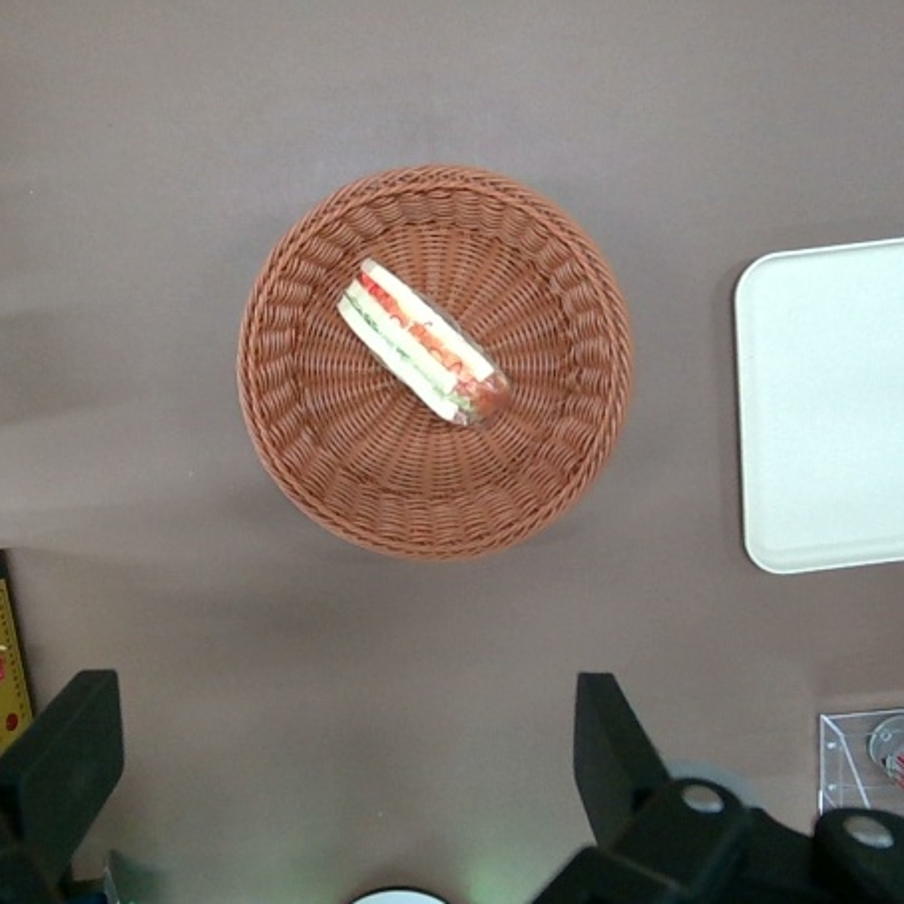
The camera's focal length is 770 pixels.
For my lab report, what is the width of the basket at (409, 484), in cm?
29.0 cm
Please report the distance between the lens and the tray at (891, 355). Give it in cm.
62.3 cm
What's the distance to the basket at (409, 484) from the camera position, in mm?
636 mm
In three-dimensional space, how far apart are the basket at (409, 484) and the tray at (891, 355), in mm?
405 mm
